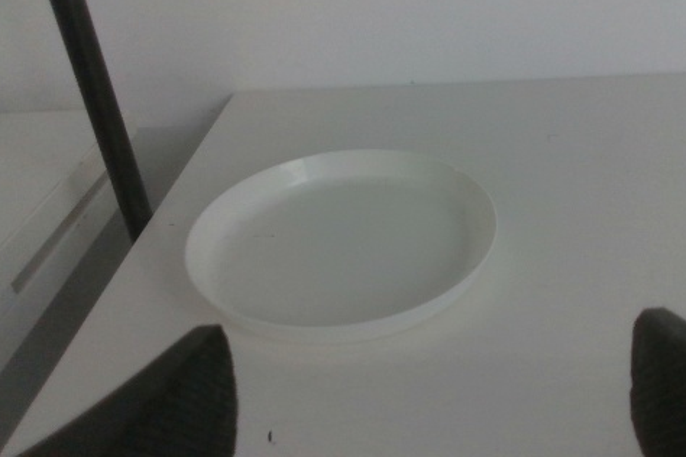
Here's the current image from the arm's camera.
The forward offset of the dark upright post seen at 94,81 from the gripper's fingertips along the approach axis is 0.346 m.
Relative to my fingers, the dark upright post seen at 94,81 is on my left.
